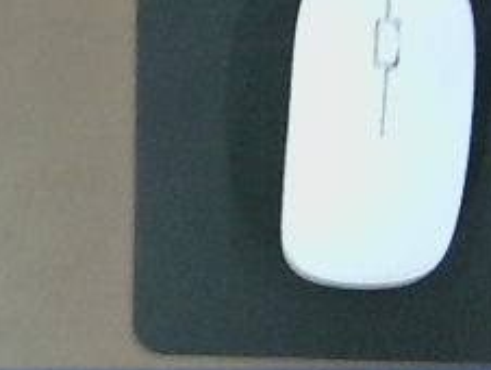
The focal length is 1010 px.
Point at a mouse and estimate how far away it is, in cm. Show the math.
Pixel: (379, 120)
Opposite edges: (289, 114), (469, 128)
Size in the image = √((469 - 289)² + (128 - 114)²) = 181 px
Actual size ≈ 5.8 cm
Distance = focal length × actual size / size in the image = 1010 × 5.8 / 181 = 32.4 cm
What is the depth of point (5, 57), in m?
0.345
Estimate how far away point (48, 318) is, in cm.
36.7
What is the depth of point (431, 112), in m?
0.324
